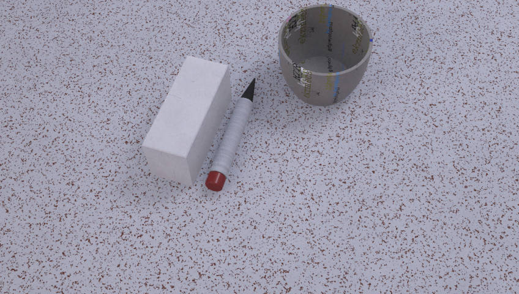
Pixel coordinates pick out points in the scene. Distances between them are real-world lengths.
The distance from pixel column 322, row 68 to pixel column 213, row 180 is 14.8cm.
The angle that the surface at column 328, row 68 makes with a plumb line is 90 degrees.
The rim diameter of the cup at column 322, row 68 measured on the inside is 7.0cm.
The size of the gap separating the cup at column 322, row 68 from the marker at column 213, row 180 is 2.5cm.
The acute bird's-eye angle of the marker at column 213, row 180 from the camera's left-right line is 73 degrees.
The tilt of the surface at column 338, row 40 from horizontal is 77 degrees.
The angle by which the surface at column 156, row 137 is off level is 0 degrees.
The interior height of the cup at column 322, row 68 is 5.2cm.
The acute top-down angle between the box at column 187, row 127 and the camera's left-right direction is 71 degrees.
